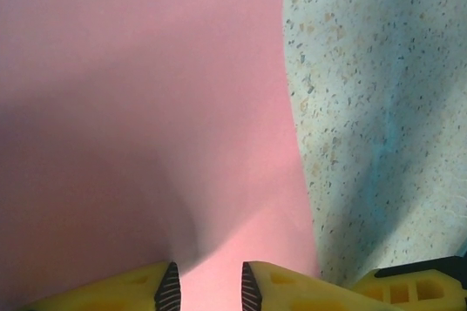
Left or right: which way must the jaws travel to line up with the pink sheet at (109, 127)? left
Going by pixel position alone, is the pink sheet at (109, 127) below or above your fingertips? above
